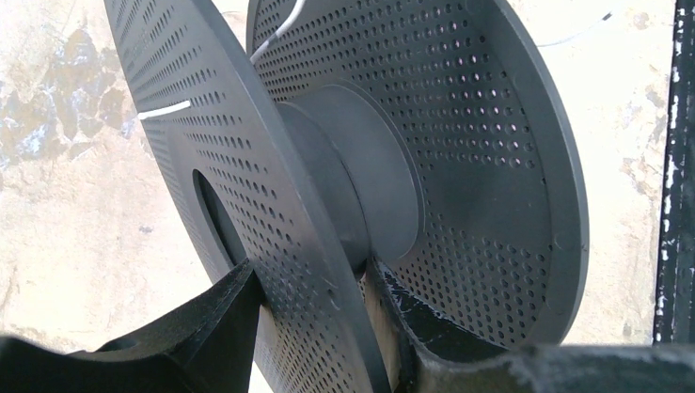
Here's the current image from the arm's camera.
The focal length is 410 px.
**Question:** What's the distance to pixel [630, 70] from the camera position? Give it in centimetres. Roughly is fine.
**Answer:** 29 cm.

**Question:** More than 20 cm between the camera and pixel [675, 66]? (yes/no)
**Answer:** Yes.

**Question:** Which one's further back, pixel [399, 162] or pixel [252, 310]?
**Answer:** Pixel [399, 162].

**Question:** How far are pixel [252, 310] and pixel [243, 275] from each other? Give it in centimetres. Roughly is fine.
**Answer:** 1 cm.

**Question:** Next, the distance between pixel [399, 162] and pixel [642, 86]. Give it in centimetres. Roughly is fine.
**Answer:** 26 cm.

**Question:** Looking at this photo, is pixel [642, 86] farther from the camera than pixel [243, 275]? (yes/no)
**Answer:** Yes.

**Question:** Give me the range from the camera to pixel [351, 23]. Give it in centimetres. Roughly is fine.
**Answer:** 13 cm.

